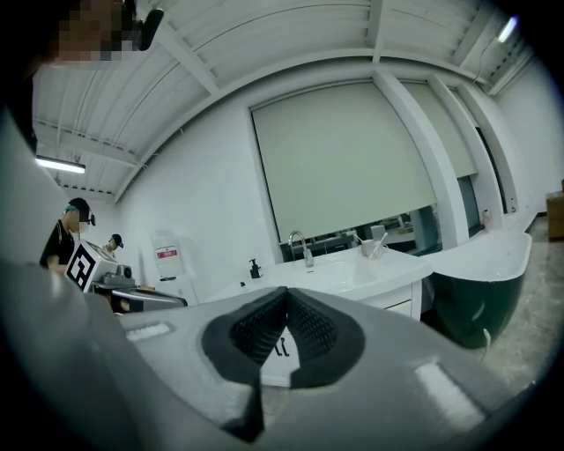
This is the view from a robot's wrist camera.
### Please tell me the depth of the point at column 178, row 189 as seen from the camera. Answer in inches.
52.9 inches

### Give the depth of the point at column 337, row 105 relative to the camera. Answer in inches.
43.4 inches

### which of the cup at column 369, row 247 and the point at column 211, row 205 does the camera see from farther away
the point at column 211, row 205

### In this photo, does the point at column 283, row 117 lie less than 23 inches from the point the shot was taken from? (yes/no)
no

